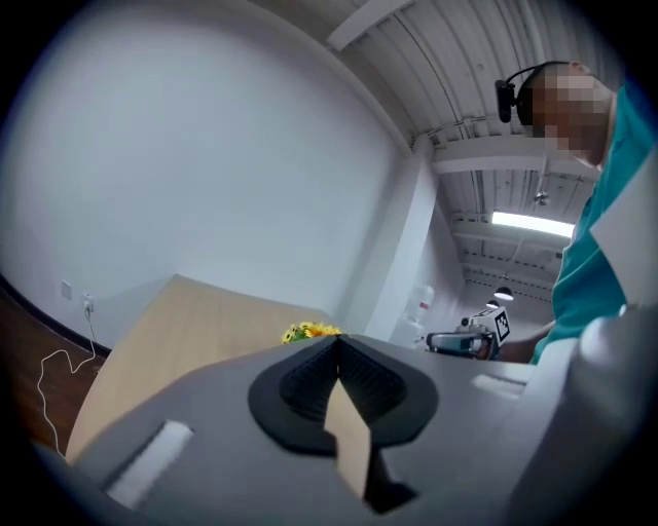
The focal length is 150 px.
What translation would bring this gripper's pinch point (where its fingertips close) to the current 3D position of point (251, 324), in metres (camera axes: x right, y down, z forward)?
(-0.331, 0.199, 0.456)

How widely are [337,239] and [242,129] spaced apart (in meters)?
0.961

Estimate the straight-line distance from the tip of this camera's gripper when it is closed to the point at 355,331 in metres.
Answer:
1.313

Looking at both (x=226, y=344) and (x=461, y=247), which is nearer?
(x=226, y=344)

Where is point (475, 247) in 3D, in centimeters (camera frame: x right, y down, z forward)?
(376.0, -39.4, 318.7)

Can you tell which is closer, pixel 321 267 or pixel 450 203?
pixel 321 267

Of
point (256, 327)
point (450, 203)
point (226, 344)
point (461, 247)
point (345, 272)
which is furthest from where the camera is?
point (461, 247)

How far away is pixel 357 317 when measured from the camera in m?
1.315

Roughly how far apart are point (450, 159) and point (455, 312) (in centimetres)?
490.5

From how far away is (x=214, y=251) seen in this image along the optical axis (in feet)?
2.364

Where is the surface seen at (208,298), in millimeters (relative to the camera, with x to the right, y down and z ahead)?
(-544, 161, 575)

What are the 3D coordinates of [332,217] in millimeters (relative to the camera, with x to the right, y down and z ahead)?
(11, -333, 1122)

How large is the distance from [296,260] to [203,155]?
824mm

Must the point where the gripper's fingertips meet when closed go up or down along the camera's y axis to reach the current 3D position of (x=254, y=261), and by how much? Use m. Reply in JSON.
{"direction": "up", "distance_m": 0.058}

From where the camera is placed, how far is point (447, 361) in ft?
0.198

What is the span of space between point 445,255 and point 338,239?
9.180 feet

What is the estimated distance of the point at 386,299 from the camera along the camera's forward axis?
129.1 centimetres

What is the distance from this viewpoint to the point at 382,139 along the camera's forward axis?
1270mm

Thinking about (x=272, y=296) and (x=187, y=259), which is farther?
(x=272, y=296)

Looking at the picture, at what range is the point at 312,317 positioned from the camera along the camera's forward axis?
93.7 centimetres

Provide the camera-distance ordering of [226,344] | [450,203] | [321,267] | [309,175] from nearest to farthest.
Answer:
[226,344]
[309,175]
[321,267]
[450,203]

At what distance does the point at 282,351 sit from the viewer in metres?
0.080

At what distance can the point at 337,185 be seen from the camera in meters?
1.091

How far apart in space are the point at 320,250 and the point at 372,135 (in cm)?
119.6

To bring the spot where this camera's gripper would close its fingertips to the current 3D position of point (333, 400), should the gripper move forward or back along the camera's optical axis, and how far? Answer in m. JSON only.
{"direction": "forward", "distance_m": 0.240}

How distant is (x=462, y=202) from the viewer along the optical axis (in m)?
2.141

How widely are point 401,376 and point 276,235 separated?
95.1 cm
